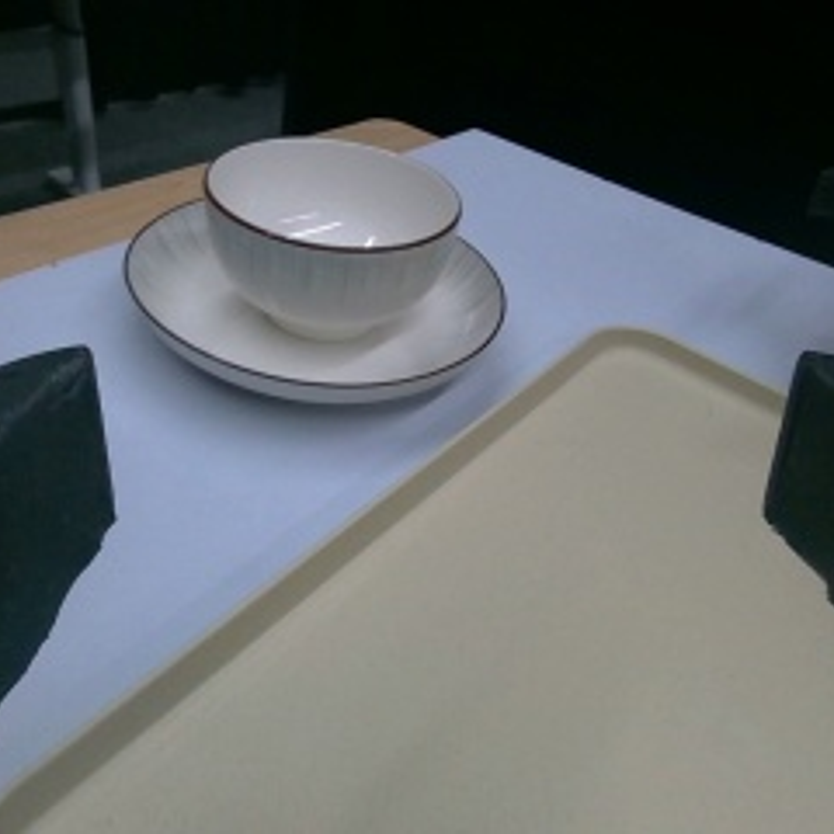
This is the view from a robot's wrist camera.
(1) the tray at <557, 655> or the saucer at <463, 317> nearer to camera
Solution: tray
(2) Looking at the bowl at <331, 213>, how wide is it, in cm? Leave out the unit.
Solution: 10.2
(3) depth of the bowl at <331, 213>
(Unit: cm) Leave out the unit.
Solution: 38.3
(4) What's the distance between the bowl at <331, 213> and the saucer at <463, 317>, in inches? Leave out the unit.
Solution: 3.4
